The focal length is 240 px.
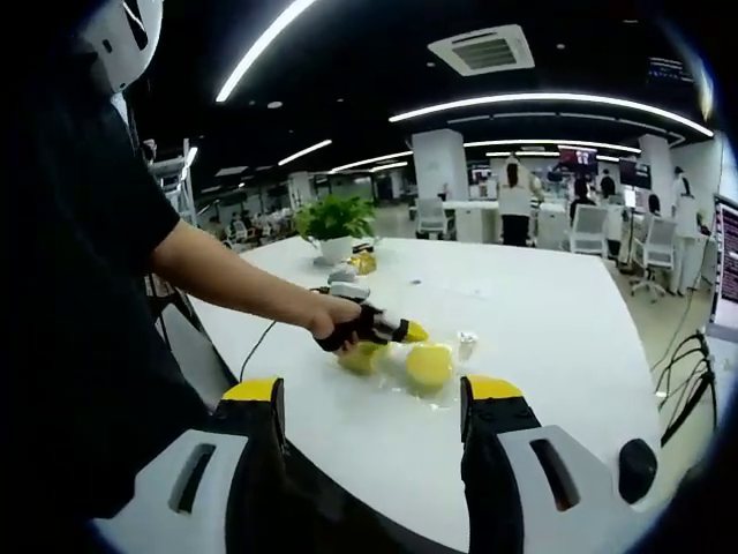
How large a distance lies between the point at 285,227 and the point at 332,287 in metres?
5.330

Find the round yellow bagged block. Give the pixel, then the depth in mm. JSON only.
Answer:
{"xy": [429, 365], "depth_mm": 359}

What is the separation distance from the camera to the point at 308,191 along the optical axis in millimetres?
5299

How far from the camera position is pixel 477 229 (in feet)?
9.882

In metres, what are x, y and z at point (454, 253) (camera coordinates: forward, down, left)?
(1.066, -0.091, -0.382)

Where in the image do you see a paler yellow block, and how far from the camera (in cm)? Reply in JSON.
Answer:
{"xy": [361, 356], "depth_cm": 41.6}

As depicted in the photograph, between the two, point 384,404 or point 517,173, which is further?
point 517,173

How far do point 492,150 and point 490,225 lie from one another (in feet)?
11.448

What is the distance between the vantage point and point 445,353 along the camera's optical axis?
37.1 cm

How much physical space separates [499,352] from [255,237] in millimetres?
5716

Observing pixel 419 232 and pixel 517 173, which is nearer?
pixel 517 173

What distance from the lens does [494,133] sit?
4812 mm

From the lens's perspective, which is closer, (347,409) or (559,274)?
(347,409)

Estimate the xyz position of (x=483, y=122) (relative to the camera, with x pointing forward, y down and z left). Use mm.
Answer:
(4591, -3611, -2706)

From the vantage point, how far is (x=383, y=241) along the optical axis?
4.873 ft

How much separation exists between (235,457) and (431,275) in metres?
0.839

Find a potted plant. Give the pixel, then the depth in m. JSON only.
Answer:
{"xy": [334, 219], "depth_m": 0.985}

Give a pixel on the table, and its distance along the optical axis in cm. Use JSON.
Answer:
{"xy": [554, 323], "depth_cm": 43.6}

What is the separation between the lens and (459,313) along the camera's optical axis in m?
0.571

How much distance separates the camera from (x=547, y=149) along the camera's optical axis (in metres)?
4.415

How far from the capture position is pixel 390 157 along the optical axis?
5.370 metres
